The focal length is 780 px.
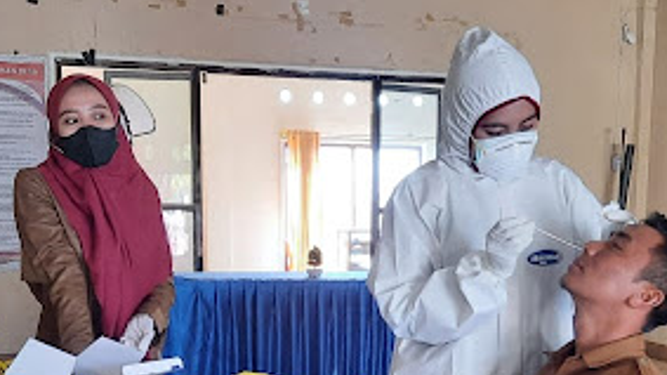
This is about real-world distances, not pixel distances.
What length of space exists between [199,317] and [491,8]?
3.63 m

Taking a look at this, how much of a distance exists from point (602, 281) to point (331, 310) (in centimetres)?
305

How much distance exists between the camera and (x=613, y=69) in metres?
6.59

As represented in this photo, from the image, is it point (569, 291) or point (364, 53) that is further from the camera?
point (364, 53)

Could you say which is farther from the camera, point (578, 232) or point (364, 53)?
point (364, 53)

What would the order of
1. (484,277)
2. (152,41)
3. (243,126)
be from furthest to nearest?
1. (243,126)
2. (152,41)
3. (484,277)

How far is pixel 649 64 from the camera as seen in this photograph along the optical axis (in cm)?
658

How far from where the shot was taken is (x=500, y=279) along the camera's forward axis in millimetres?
1493

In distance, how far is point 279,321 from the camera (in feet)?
14.3

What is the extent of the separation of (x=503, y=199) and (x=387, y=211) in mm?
258

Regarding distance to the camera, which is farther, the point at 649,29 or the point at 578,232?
the point at 649,29

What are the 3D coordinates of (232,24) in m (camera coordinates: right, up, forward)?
(-0.74, 1.20, 5.88)

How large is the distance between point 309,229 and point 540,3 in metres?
4.19

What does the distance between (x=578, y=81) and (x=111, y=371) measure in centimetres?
568

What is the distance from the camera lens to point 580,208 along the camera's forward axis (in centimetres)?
168

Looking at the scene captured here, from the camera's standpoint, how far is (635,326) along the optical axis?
142cm

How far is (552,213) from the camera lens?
1.68 metres

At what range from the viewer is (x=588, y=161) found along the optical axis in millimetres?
6587

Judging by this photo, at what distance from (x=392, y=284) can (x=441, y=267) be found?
12 cm

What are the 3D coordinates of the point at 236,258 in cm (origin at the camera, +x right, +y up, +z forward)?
(-116, -87, 944)

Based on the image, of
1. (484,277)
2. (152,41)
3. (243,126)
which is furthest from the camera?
(243,126)

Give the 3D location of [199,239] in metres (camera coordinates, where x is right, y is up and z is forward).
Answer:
(-1.02, -0.40, 5.96)

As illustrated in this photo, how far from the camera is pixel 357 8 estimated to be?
6120mm
